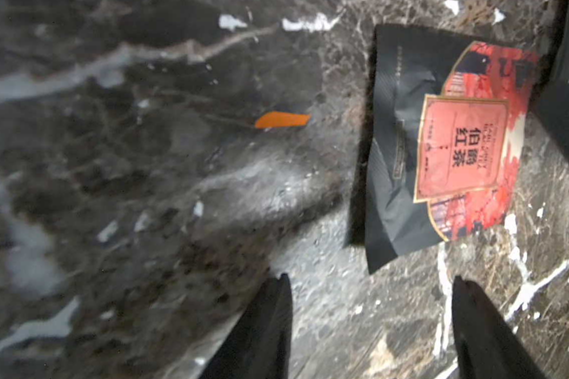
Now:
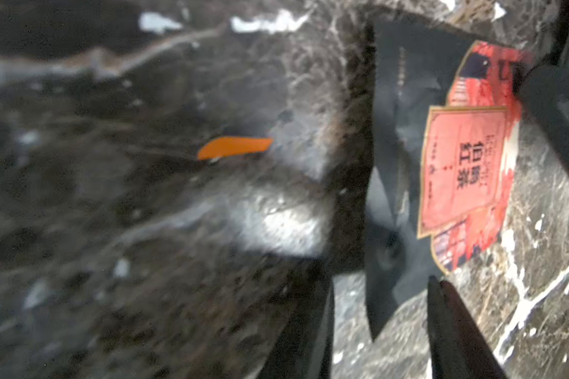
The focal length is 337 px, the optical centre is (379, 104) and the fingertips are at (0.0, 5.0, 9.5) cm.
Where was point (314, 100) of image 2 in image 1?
[342, 86]
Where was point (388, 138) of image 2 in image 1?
[387, 118]
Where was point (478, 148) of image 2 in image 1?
[475, 133]
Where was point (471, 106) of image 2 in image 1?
[467, 97]
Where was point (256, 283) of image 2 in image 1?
[295, 234]
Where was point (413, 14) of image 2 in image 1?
[423, 17]
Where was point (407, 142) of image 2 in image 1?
[404, 122]
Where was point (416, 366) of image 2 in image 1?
[426, 329]
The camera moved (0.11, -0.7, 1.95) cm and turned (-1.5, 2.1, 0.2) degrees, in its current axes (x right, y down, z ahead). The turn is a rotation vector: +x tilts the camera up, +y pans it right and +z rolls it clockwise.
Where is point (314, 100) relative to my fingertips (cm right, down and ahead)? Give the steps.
Same point in image 1: (342, 86)
Lens distortion: small
Without the rotation = (342, 86) rotated by (1.5, -2.1, -0.2) degrees = (329, 77)
Shift in y = 77 - 100 = -23 px
Pixels from centre = 77 - 104 = -27 px
Depth = (focal length * move down - pixels from centre * move ahead) / shift = (337 * (-0.7) - (-27) * 1.95) / (-23) = (-235.9 - (-52.65)) / (-23) = -183.25 / (-23) = 8.0 cm
Right of the camera = (x - centre x) * depth / focal length = (314 - 379) * 8.0 / 337 = -1.5 cm
Down from the camera = (y - centre y) * depth / focal length = (100 - 104) * 8.0 / 337 = -0.1 cm
From the fingertips = (right, down, depth) - fingertips = (-1.5, -0.1, 8.0) - (0.0, 5.0, 9.5) = (-1.5, -5.1, -1.5) cm
Between the fingers? no
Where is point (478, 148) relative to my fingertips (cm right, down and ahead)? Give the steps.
Same point in image 1: (475, 133)
Lens distortion: small
Without the rotation = (475, 133) rotated by (1.5, -2.1, -0.2) degrees = (462, 124)
Shift in y = 124 - 148 = -24 px
Pixels from centre = 124 - 104 = 20 px
Depth = (focal length * move down - pixels from centre * move ahead) / shift = (337 * (-0.7) - 20 * 1.95) / (-24) = (-235.9 - 39) / (-24) = -274.9 / (-24) = 11.5 cm
Right of the camera = (x - centre x) * depth / focal length = (478 - 379) * 11.5 / 337 = 3.4 cm
Down from the camera = (y - centre y) * depth / focal length = (148 - 104) * 11.5 / 337 = 1.5 cm
From the fingertips = (right, down, depth) - fingertips = (3.4, 1.5, 11.5) - (0.0, 5.0, 9.5) = (3.4, -3.5, 2.0) cm
Between the fingers? no
